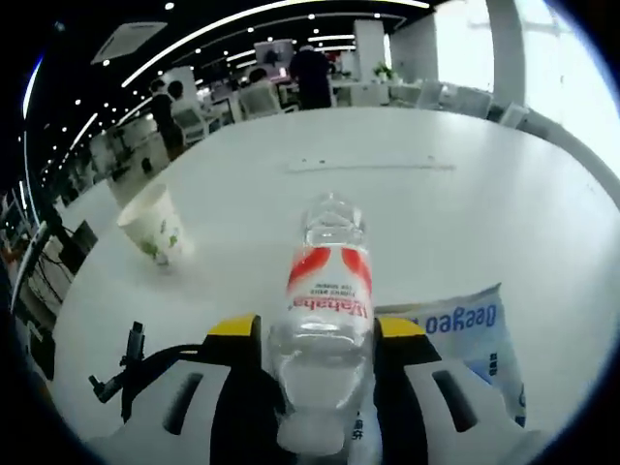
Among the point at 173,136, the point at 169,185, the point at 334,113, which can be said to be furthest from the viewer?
the point at 173,136

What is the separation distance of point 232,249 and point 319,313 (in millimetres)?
144

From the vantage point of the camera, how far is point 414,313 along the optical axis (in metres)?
0.113

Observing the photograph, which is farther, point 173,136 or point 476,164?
point 173,136

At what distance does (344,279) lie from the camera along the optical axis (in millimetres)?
101

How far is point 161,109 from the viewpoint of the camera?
2028 millimetres

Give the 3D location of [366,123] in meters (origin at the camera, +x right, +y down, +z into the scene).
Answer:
(0.144, -0.292, 0.510)

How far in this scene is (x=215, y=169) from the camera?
1.281ft

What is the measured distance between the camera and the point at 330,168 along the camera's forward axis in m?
0.311

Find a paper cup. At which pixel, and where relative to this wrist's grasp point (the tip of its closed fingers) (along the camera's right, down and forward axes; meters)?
[152, 225], offset (-0.162, -0.058, 0.019)

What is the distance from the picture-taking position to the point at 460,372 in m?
0.046

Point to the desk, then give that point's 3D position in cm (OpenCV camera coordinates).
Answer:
[484, 204], at (22.5, -3.1, 20.3)

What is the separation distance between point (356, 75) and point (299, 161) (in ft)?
18.699

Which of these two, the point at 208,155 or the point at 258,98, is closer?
the point at 208,155

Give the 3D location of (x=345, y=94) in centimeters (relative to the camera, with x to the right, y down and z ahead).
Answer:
(44.0, -195.3, 252.7)

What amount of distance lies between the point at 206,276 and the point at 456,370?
20.4 centimetres

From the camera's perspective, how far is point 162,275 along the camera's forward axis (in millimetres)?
182

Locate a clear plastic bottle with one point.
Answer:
(323, 315)

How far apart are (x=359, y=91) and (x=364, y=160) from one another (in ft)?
8.849

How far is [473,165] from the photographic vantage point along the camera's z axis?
28.7cm
